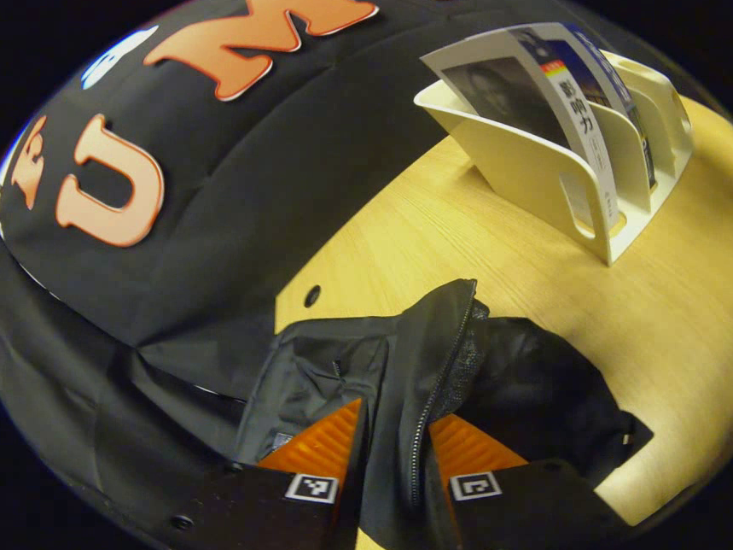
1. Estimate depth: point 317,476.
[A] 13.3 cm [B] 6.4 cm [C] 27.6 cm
[B] 6.4 cm
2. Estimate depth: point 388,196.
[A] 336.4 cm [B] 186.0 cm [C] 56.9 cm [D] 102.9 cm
[C] 56.9 cm
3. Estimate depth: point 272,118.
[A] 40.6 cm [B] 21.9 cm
[A] 40.6 cm
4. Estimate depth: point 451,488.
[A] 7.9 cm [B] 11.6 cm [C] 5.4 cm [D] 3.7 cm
[C] 5.4 cm
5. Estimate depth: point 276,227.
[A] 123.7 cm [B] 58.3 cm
[B] 58.3 cm
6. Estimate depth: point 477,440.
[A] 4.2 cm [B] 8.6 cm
[B] 8.6 cm
